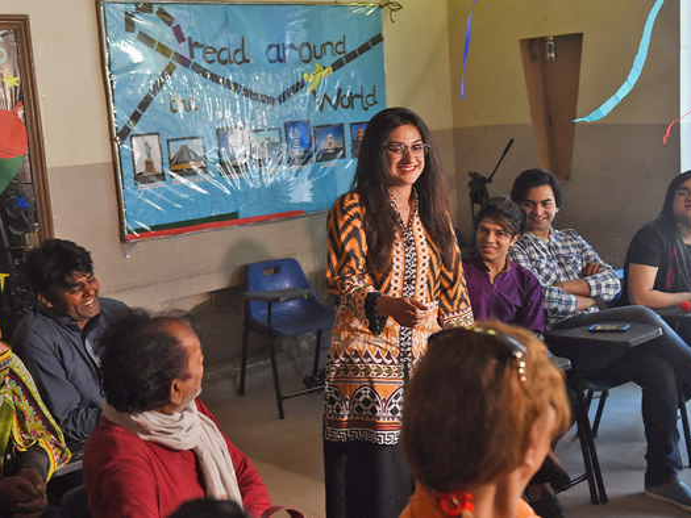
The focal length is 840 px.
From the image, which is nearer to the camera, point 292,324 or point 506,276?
point 506,276

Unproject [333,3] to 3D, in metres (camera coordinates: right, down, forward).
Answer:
(-0.07, -1.57, 5.11)

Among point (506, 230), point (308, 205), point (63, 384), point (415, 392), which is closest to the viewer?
point (415, 392)

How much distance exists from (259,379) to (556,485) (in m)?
2.42

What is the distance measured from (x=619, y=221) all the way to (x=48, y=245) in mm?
3404

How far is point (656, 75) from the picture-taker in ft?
15.4

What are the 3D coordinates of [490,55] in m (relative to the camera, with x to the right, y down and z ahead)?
(0.95, -1.33, 5.46)

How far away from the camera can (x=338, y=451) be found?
8.34 ft

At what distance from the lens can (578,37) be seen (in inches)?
203

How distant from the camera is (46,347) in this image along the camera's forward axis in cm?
274

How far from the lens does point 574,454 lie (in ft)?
12.2

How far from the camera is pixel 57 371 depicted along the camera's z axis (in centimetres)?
272

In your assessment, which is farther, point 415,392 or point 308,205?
point 308,205

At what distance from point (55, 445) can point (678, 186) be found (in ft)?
9.51

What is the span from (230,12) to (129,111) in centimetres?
83

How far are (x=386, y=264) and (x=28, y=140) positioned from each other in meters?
2.31

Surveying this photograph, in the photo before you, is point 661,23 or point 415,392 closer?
point 415,392

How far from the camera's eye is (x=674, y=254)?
3.81 meters

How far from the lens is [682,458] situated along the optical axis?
3608 millimetres

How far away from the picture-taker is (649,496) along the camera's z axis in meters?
3.24

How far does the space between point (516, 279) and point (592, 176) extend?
2.02 metres

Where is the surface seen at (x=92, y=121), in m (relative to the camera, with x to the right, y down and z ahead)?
(-1.27, -0.69, 4.21)

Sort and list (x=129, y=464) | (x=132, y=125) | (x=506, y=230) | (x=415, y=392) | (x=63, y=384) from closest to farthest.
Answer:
(x=415, y=392)
(x=129, y=464)
(x=63, y=384)
(x=506, y=230)
(x=132, y=125)
